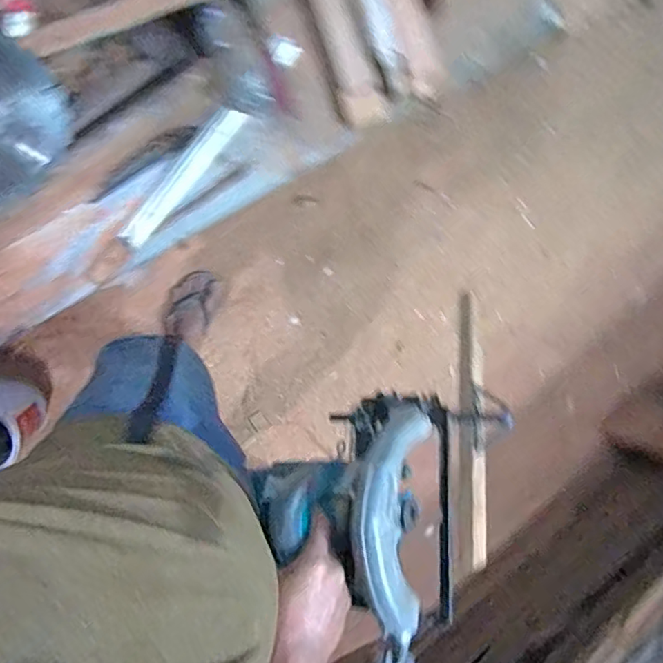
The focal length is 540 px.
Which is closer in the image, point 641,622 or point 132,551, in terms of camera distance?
point 132,551

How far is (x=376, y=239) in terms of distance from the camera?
1.439 meters

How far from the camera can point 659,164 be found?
1606 millimetres

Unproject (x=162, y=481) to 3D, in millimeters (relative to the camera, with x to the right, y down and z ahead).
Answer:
(-128, 113, 405)

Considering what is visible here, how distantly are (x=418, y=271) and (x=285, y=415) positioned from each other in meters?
0.530

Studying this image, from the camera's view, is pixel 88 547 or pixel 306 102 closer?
pixel 88 547

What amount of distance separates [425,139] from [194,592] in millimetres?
1292

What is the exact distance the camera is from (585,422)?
5.133ft

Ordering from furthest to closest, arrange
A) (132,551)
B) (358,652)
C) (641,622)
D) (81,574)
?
(358,652), (641,622), (132,551), (81,574)

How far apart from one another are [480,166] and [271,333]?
70.6 cm

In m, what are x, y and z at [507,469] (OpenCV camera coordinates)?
(0.540, 0.423, 1.644)

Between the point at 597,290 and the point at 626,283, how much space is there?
3.05 inches

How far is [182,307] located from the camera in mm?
1348

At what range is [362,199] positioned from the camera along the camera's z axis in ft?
4.623

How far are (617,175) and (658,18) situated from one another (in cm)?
41.1

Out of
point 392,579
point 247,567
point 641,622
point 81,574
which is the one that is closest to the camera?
point 81,574

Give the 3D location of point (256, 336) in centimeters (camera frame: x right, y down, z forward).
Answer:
(-19.9, 1.4, 142.5)

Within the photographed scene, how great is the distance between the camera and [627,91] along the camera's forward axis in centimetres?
152.9

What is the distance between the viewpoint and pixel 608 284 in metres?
1.570

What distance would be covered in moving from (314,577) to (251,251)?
100.3cm

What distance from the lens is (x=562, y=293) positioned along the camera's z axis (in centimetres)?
161.9

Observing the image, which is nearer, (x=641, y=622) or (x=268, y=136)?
(x=268, y=136)

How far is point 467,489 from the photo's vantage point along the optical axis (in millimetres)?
613
